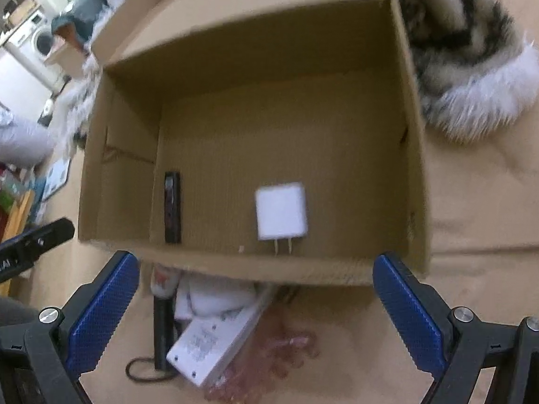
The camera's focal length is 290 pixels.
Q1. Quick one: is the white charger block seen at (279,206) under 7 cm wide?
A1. yep

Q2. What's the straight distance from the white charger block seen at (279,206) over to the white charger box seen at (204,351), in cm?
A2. About 13.9 cm, straight-line.

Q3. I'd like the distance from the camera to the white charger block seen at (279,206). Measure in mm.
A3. Close to 243 mm.

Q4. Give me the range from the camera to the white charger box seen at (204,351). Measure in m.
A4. About 0.202 m.

